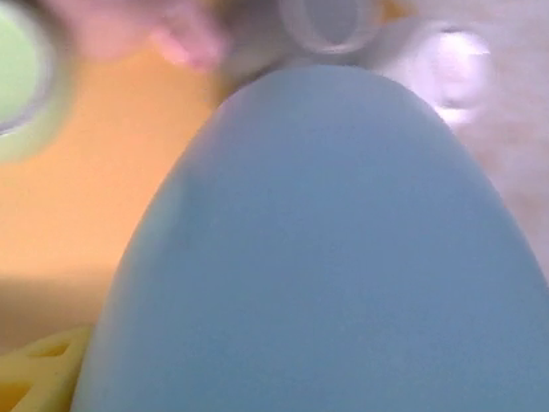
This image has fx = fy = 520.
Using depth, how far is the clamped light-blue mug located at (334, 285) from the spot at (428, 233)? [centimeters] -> 1.7 centimetres
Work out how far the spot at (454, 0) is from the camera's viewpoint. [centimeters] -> 42.8 centimetres
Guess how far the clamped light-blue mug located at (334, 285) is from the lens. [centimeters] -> 6.4 centimetres
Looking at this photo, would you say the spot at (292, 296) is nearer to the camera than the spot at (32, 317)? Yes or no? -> yes
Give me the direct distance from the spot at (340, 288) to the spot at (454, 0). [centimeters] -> 43.5 centimetres
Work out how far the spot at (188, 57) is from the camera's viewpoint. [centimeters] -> 31.8 centimetres
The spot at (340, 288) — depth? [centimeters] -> 6.4 centimetres
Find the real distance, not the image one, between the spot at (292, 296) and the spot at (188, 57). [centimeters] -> 27.9 centimetres
